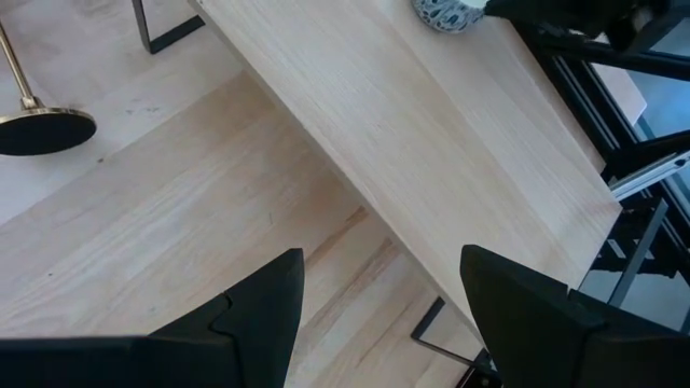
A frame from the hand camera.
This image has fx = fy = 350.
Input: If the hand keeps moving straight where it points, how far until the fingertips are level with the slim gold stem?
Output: 200 mm
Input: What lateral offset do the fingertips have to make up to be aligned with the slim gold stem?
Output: 278 mm left
